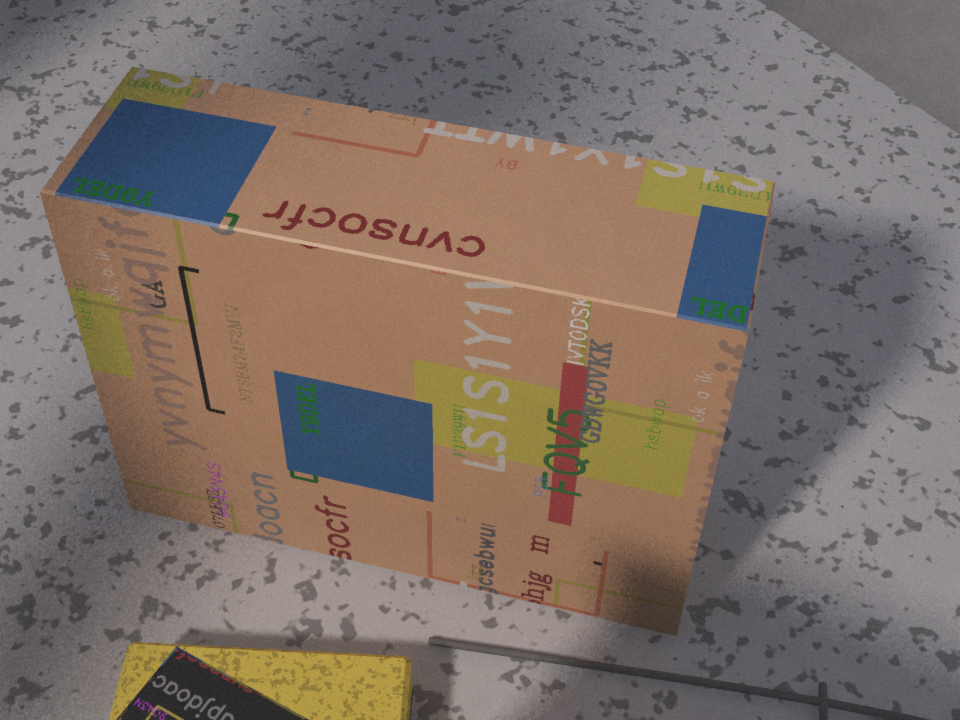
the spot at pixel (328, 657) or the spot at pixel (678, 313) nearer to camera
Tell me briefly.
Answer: The spot at pixel (678, 313), by the look of it.
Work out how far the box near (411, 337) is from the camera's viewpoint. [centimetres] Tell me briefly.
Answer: I'd say 42.6 cm.
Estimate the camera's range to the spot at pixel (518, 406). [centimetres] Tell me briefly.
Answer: Maybe 43.6 cm.
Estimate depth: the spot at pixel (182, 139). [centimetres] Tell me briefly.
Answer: Close to 43.9 cm.
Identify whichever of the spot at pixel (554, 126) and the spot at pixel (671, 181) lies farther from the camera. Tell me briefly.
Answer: I think the spot at pixel (554, 126).
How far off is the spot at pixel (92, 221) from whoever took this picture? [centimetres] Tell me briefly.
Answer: Maybe 42.5 cm.
